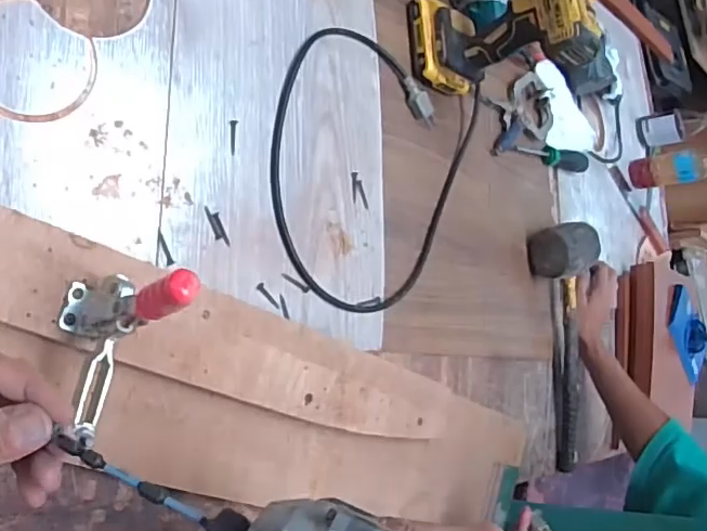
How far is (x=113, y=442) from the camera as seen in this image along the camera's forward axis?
46.7 cm

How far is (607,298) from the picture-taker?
1.03 m

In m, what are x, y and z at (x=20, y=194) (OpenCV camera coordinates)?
(-0.242, -0.055, 0.446)

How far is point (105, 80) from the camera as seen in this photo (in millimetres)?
504

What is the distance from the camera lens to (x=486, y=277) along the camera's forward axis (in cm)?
83.0

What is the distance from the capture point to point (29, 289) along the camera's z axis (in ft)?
1.34

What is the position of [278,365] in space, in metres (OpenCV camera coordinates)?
(-0.061, 0.082, 0.549)

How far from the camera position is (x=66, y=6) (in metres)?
0.49

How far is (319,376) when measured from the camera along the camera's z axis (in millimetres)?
577

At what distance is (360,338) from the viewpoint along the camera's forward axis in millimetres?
668

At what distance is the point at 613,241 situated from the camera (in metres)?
1.15
